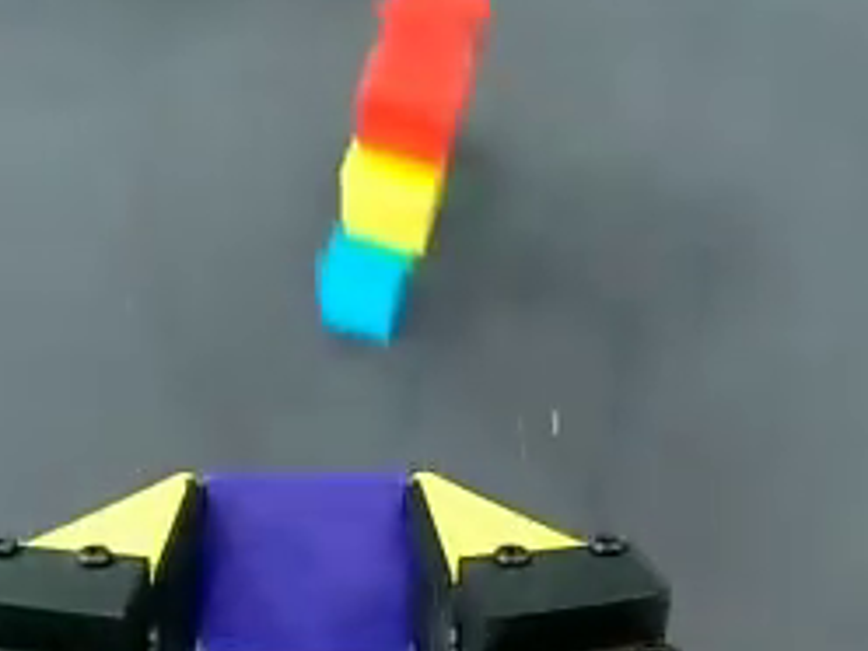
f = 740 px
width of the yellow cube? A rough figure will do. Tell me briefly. roughly 3 centimeters
